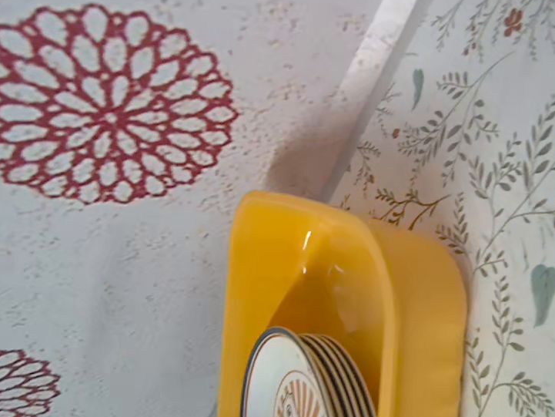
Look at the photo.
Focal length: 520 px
- Who's closer to the camera, the surface at 211,283 or the surface at 222,96?
- The surface at 222,96
- camera to the surface at 105,372 distance pls
- 67.6 centimetres
- From the camera's point of view, is the surface at 89,139 or the surface at 519,273 farther away?
- The surface at 89,139
- depth check: the surface at 30,397 beyond the surface at 307,159?
- Yes
- Give me the direct distance from the surface at 105,372 to the surface at 89,139.
- 32.2 centimetres
